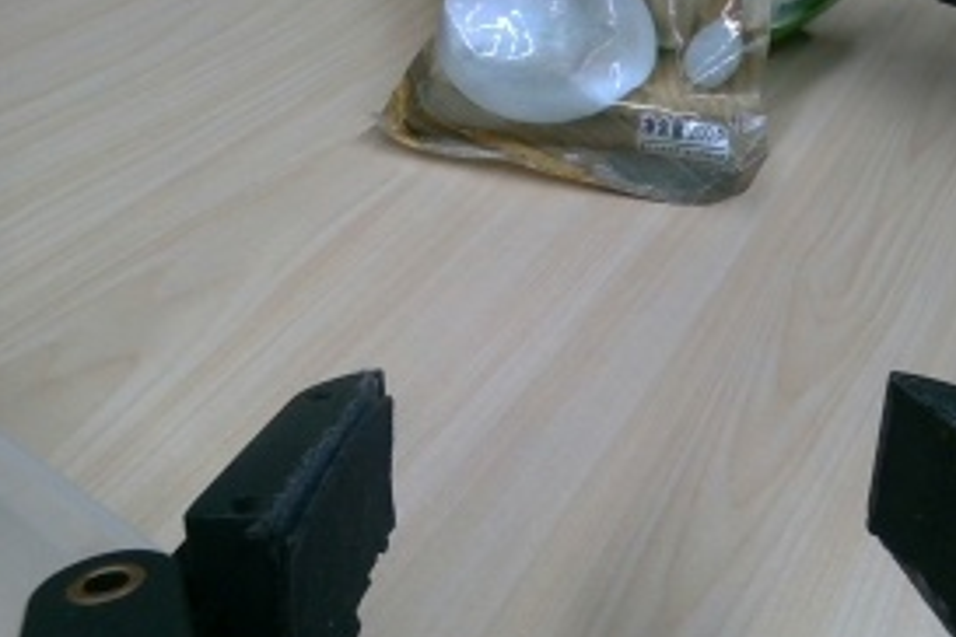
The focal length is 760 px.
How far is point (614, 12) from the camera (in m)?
0.277
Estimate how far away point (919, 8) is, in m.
0.407
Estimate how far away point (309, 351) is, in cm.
22.7
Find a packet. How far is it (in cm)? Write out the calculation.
Position in the image: (586, 71)
Endpoints: (409, 67), (756, 80)
Span in the image = √((756 − 409)² + (80 − 67)²) = 347 px
Physical span ≈ 13.2 cm
Depth = focal length × physical span ÷ span in the image = 760 × 13.2 ÷ 347 = 28.9 cm
